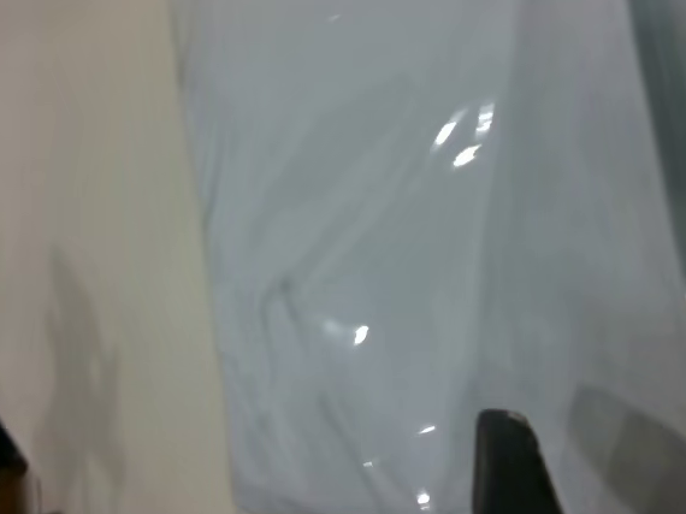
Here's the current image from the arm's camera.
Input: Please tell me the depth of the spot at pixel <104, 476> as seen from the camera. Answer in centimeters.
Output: 43.0 cm.
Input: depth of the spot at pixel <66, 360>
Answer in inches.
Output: 18.3 in.
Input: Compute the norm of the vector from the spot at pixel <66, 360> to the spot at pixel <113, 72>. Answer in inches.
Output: 7.7 in.
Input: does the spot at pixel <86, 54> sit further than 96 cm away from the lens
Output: Nope.
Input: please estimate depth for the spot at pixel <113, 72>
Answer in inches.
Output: 14.5 in.
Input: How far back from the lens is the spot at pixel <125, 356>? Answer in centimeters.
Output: 38.6 cm.
